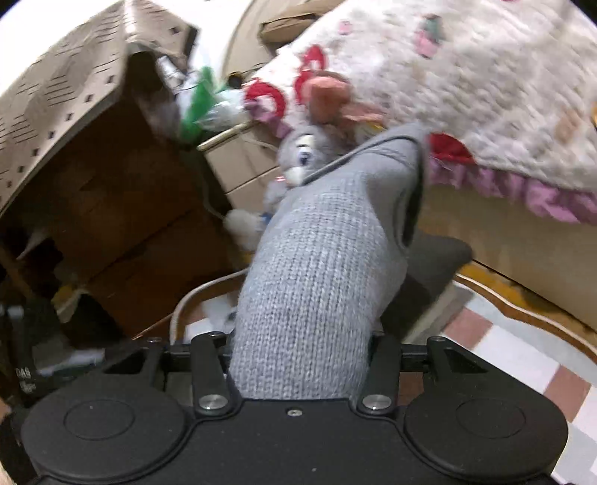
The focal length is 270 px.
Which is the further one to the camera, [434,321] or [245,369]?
[434,321]

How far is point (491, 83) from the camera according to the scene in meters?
0.25

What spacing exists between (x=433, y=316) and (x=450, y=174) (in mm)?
244

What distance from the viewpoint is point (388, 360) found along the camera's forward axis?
0.07 m

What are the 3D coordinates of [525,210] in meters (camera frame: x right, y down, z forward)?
(0.360, -0.071, 0.330)

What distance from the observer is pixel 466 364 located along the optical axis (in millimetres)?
72

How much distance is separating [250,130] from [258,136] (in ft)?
0.11

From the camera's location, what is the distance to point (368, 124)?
52.2 cm

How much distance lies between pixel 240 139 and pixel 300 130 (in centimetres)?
26.5

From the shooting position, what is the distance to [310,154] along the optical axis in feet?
1.98

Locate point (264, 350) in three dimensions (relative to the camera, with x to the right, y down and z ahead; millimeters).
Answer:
(-9, 27, 78)

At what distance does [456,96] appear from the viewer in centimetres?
32.2

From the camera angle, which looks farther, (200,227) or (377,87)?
(200,227)

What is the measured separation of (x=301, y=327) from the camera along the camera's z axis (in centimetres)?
8.0

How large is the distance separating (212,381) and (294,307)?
33 mm

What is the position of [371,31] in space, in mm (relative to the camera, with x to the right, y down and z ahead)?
(142, -426, 394)

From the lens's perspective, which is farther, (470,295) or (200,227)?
(200,227)

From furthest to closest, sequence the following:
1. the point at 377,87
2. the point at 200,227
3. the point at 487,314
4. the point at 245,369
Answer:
the point at 200,227
the point at 377,87
the point at 487,314
the point at 245,369

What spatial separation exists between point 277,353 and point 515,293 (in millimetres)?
458

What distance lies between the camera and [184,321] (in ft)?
1.95

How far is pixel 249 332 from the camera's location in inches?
3.27

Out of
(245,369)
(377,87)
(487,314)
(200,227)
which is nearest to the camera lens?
(245,369)

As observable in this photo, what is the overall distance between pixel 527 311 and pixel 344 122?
1.671 ft
